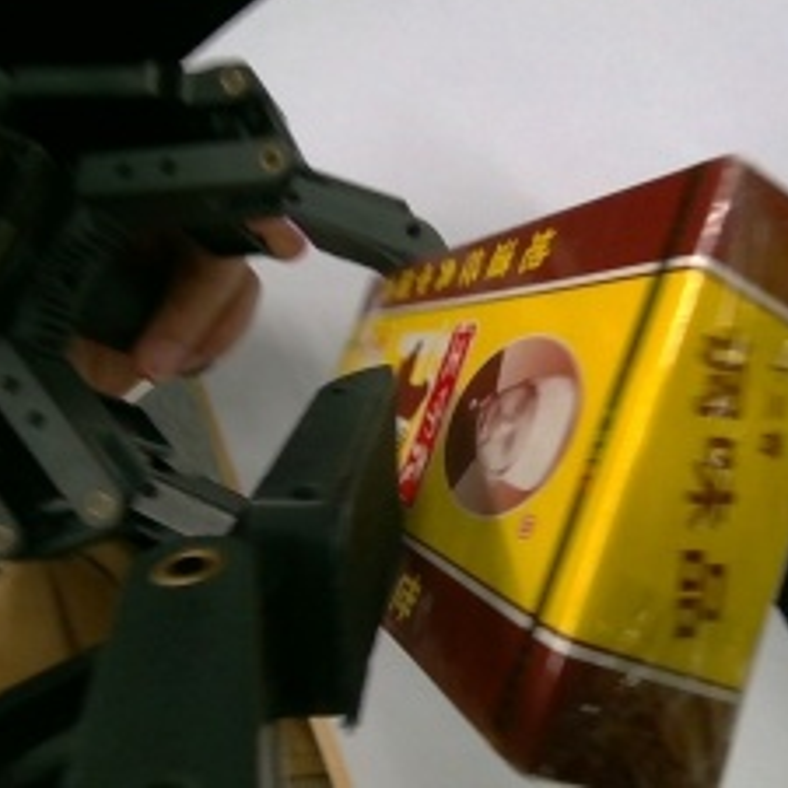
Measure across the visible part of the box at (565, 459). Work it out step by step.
Actual span ≈ 5.8 cm
Endpoints: (480, 727), (655, 180)
Span in pixels = √((655 − 480)² + (727 − 180)²) = 574 px
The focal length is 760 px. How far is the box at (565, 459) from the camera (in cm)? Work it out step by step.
Distance = focal length × actual span / span in pixels = 760 × 5.8 / 574 = 7.7 cm
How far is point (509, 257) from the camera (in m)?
0.121
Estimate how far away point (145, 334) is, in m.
0.217
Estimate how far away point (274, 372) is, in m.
0.342
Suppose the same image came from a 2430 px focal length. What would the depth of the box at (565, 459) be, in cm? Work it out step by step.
Distance = focal length × actual span / span in pixels = 2430 × 5.8 / 574 = 24.6 cm
